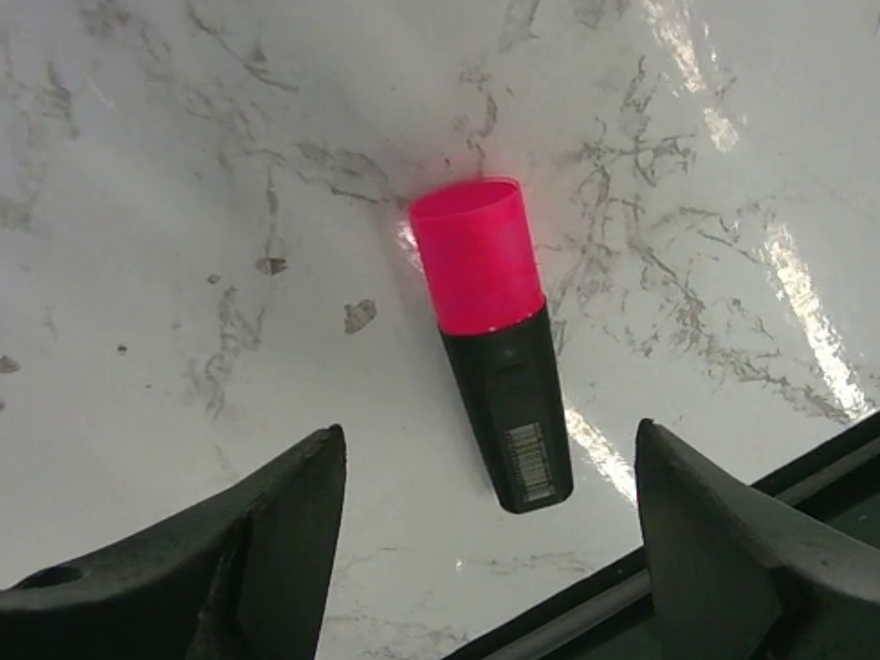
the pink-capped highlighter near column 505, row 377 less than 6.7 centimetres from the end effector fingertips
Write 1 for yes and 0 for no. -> 1
